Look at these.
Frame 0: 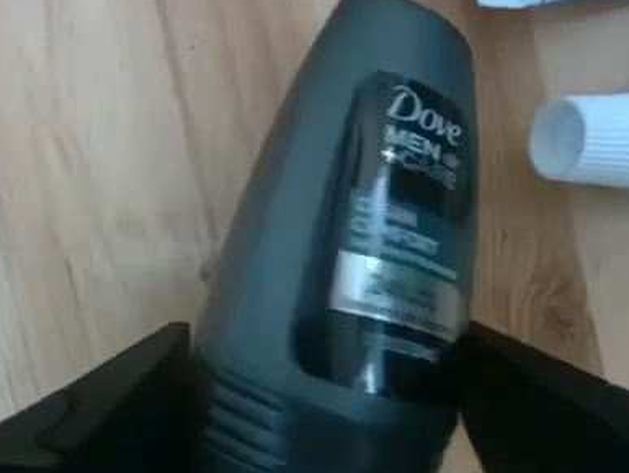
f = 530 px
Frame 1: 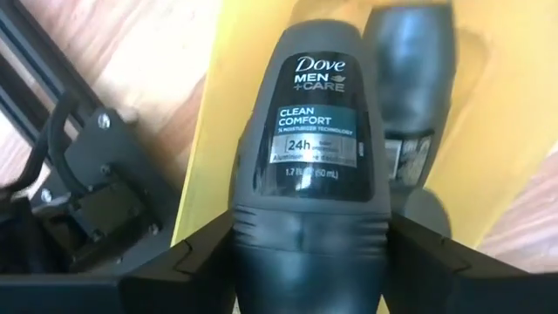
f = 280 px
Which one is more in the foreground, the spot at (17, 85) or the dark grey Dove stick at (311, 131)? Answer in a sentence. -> From the camera's viewpoint, the closer of the spot at (17, 85) and the dark grey Dove stick at (311, 131) is the dark grey Dove stick at (311, 131).
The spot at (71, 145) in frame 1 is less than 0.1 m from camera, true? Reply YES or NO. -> NO
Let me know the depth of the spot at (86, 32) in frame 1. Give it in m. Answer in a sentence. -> From where the picture was taken, the spot at (86, 32) in frame 1 is about 0.212 m away.
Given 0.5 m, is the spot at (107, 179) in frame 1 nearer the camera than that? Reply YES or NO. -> YES
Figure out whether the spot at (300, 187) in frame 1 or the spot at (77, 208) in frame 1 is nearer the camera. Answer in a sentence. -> In the comparison between the spot at (77, 208) in frame 1 and the spot at (300, 187) in frame 1, the closer to the camera is the spot at (300, 187) in frame 1.
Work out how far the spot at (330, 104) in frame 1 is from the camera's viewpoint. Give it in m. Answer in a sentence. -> The distance from the camera to the spot at (330, 104) in frame 1 comes out to 0.081 m.
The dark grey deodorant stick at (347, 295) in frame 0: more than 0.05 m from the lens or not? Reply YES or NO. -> YES
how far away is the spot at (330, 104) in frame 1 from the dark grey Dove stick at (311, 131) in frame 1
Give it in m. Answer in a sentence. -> Measured in 3D, the distance from the dark grey Dove stick at (311, 131) in frame 1 to the spot at (330, 104) in frame 1 is 0.010 m.
